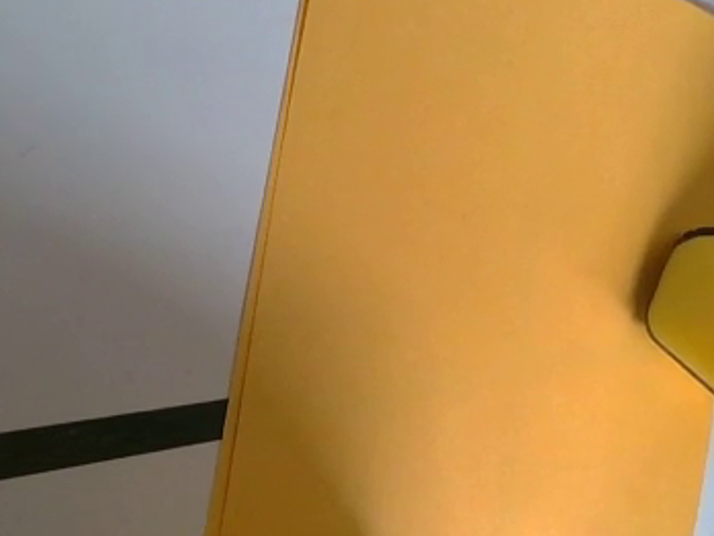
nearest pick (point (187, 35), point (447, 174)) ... point (187, 35)
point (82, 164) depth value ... 6.7 cm
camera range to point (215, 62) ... 7.3 cm
